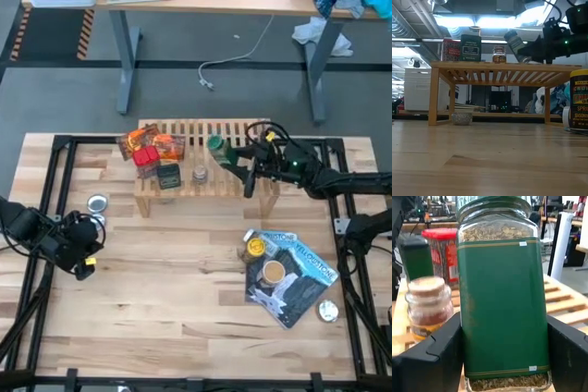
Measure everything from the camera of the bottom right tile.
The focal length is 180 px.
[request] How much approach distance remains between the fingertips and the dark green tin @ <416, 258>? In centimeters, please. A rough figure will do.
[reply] Close to 10 centimeters.
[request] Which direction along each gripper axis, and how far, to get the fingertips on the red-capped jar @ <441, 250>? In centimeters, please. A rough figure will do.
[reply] To get to the red-capped jar @ <441, 250>: 7 centimeters left, 3 centimeters up and 16 centimeters forward.
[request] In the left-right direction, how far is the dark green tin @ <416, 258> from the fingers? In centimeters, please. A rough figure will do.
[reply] 8 centimeters left, roughly.
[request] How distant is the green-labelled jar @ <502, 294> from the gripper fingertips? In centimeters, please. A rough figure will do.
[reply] Roughly 3 centimeters.
